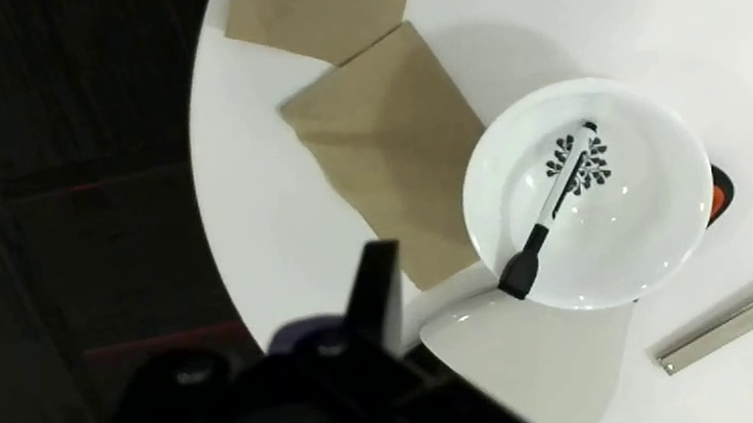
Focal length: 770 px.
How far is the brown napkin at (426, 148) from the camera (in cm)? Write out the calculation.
Real size ≈ 10.5 cm
Endpoints: (349, 203), (475, 114)
Size in pixels = sqrt((475 - 349)^2 + (203 - 114)^2) = 154 px
Depth = focal length * real size / size in pixels = 770 * 10.5 / 154 = 52.5 cm
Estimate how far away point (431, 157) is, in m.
0.505
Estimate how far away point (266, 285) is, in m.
0.547
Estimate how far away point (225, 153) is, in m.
0.512
